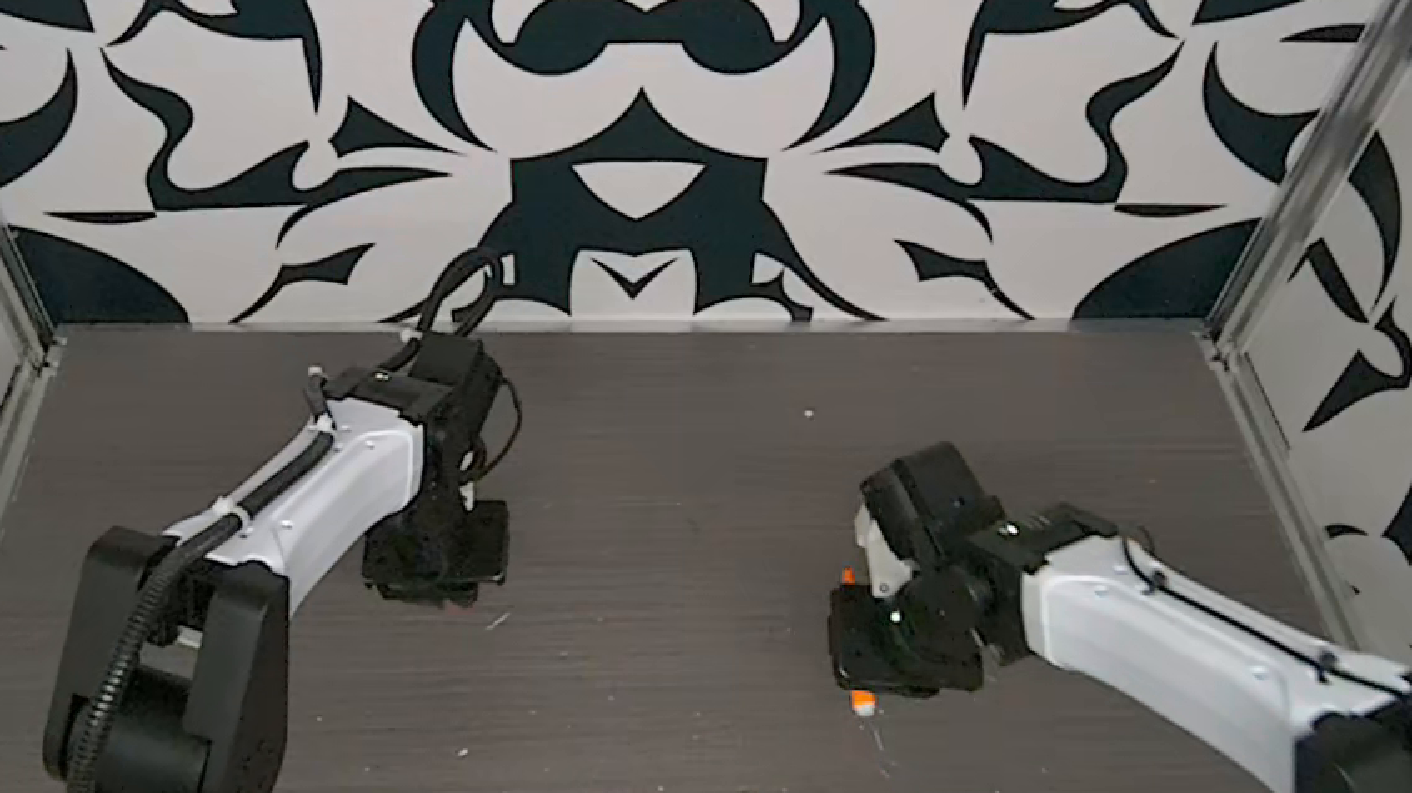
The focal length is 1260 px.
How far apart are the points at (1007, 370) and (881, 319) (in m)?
0.135
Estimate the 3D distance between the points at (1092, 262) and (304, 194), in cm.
75.0
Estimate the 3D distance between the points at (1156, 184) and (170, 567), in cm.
96.7
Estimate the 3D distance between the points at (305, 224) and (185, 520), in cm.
64.1
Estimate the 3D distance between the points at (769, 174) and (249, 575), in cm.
72.6
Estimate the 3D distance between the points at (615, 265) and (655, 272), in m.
0.040
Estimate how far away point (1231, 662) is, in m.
0.545
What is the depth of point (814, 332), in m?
1.280
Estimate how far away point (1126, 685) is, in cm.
60.8
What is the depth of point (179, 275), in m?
1.223
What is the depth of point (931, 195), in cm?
117.2
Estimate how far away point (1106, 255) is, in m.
1.217
